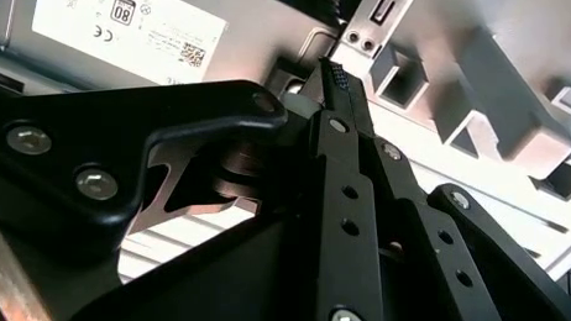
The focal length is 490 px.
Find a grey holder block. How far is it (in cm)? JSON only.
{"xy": [534, 141], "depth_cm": 25.0}
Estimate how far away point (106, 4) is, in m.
0.208
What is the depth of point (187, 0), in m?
0.206
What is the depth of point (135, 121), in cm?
9.3
